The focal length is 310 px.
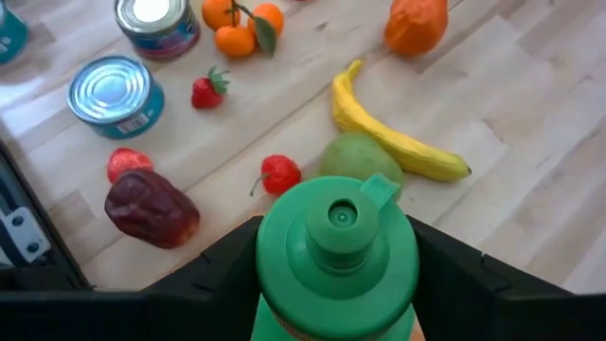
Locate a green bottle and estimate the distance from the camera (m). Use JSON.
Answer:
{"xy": [338, 248], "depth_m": 0.070}

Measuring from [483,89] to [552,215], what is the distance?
158mm

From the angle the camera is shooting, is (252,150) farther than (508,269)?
Yes

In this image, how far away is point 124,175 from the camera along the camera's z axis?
26.2cm

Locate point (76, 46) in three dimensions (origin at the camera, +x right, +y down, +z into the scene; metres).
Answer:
(-0.274, -0.151, 0.361)

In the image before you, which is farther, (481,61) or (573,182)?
(481,61)

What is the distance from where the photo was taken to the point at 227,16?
0.341 m

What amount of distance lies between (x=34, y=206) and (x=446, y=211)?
406 millimetres

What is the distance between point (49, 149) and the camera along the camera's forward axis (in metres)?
0.319

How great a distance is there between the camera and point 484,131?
34.6 cm

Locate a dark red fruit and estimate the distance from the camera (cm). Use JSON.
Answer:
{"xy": [151, 208], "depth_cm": 25.4}

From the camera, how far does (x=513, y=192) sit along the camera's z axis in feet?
1.063

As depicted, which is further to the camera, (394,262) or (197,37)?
(197,37)

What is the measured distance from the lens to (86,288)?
275 mm

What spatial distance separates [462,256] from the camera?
74mm

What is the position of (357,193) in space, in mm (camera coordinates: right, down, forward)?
(13, 5, 76)

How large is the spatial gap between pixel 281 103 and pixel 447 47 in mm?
221

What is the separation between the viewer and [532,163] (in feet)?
1.100

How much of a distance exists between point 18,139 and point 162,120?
0.490 feet
